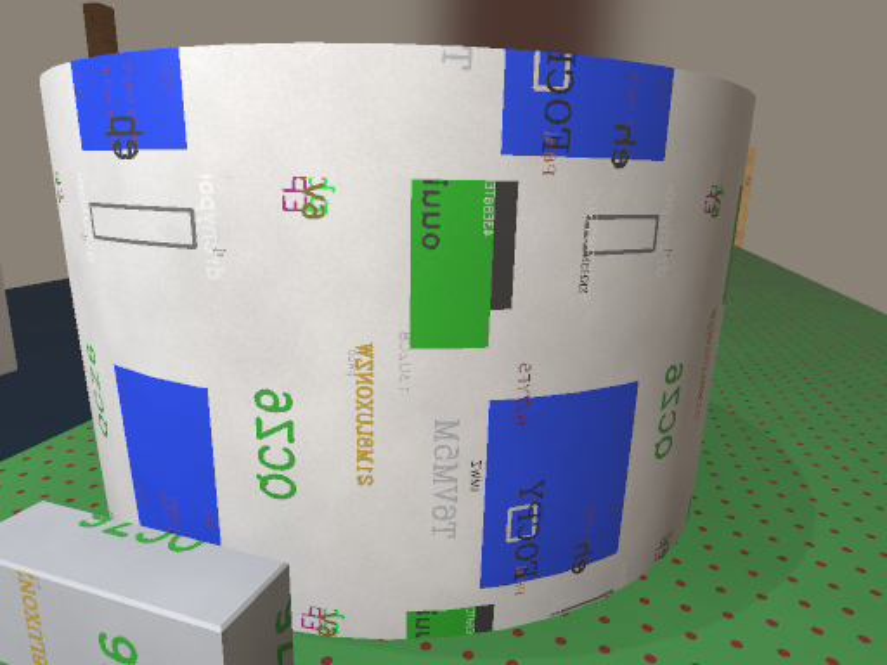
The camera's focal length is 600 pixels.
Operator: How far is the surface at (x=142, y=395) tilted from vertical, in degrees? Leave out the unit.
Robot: 2
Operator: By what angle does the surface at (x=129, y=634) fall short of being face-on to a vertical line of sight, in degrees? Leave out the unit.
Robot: 90
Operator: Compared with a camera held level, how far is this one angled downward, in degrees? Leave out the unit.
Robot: 14
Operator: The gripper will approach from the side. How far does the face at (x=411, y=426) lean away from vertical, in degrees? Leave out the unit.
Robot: 2
